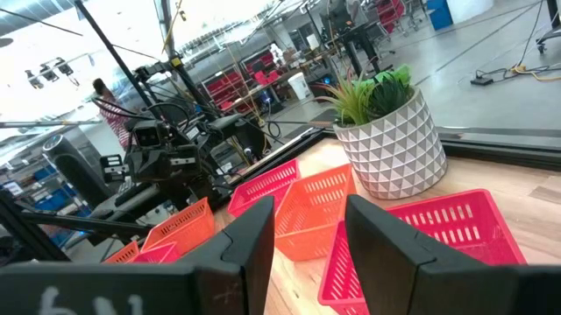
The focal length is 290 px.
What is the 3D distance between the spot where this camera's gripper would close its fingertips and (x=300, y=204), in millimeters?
390

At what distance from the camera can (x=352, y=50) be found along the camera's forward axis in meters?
3.588

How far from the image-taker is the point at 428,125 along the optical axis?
38.4 centimetres

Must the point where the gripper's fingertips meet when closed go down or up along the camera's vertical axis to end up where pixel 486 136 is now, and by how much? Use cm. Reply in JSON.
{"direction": "up", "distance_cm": 5.1}

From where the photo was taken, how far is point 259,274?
0.242 feet

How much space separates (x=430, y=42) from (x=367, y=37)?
3.251ft

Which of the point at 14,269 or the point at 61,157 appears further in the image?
the point at 61,157

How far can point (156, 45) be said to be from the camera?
3.362 m

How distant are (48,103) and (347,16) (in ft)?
12.337

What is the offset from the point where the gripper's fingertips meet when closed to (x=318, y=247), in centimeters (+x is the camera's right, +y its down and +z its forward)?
(3.7, 9.5, 25.4)

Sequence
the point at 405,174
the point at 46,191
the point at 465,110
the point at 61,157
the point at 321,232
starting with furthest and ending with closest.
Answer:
the point at 46,191
the point at 465,110
the point at 61,157
the point at 405,174
the point at 321,232

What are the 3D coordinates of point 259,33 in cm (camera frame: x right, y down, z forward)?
(-29.4, -164.8, 370.6)

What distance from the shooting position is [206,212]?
58.1 cm

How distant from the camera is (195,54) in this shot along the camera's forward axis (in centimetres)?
352.7

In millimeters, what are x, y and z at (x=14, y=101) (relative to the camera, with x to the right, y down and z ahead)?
(-2935, -636, 3078)

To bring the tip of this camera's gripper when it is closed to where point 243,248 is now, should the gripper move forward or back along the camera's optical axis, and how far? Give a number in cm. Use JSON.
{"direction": "back", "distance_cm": 4.4}

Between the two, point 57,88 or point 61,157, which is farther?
point 57,88

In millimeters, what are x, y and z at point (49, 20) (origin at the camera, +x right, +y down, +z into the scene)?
(-2461, -1470, 2971)

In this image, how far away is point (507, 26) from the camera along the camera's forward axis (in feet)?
10.558

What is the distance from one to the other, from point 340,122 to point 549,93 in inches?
88.00

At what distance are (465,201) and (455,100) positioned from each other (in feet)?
8.462

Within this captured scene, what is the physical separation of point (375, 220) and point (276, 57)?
12.821 ft

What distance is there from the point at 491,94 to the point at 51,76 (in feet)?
14.478

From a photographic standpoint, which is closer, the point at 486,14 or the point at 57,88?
the point at 57,88

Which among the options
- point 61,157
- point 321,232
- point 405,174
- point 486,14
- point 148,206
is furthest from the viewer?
point 486,14

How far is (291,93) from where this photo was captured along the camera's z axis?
379.7 centimetres

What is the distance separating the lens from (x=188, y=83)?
57.15 inches
